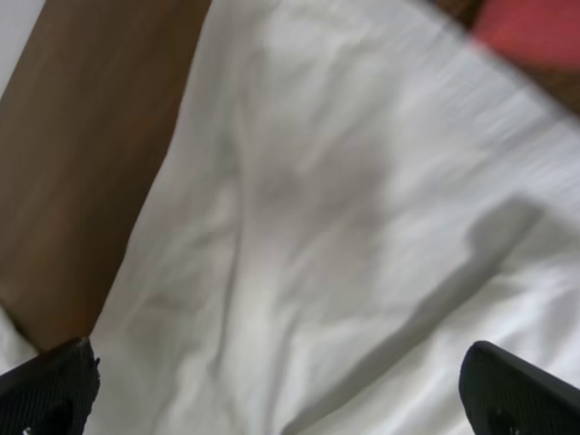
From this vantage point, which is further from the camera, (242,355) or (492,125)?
(242,355)

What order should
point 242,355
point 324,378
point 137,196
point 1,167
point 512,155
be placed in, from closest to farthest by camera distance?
1. point 512,155
2. point 324,378
3. point 242,355
4. point 137,196
5. point 1,167

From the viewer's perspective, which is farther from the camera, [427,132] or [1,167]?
[1,167]

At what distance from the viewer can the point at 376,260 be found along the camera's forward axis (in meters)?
0.188

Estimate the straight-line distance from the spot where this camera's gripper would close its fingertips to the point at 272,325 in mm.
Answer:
134

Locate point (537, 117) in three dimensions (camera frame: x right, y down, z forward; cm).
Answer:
(9.2, -3.7, 14.7)

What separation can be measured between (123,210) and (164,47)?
118mm

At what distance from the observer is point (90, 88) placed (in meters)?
0.283

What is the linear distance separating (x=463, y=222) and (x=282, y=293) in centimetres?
10.2

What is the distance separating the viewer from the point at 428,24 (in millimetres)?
162

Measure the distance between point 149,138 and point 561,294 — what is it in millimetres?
239

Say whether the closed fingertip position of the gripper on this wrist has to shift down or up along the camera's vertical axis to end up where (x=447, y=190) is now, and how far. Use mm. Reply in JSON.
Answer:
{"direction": "up", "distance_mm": 46}

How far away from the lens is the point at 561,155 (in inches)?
5.71

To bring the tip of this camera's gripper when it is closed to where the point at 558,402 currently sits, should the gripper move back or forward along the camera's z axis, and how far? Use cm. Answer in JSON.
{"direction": "back", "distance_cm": 2.9}

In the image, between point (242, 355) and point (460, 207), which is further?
point (242, 355)

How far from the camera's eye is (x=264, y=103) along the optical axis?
20.8cm

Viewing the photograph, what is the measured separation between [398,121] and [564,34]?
6.4cm

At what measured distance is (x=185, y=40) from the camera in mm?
230

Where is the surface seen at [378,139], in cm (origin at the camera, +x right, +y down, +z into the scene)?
(4.0, -3.5, 17.9)

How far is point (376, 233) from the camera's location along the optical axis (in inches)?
7.31

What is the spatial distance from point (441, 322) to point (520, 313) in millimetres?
31

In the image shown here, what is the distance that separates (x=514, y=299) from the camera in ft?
0.524

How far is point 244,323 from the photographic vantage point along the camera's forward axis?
0.237 m

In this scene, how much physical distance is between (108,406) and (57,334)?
3.42 inches

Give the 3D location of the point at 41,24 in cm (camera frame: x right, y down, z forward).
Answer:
(-19.8, -15.3, 30.3)

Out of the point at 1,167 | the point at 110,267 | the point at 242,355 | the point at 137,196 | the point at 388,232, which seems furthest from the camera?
the point at 1,167

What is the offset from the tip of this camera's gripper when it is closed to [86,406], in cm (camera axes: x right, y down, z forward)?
(-4.5, 1.0, -0.5)
